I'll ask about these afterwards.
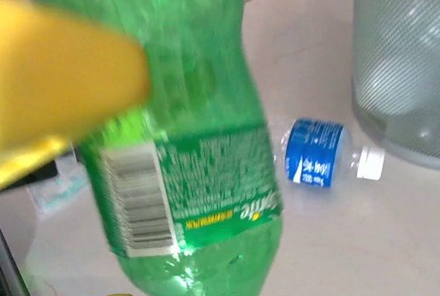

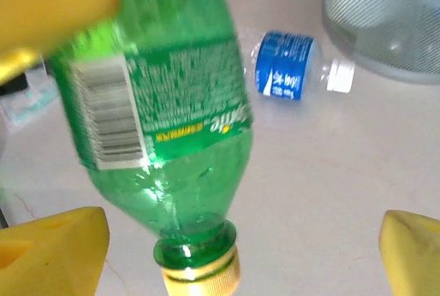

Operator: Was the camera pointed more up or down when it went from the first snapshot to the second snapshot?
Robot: Down
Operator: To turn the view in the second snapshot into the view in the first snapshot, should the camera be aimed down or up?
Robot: Up
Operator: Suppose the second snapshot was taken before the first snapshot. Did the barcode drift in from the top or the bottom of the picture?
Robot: The top
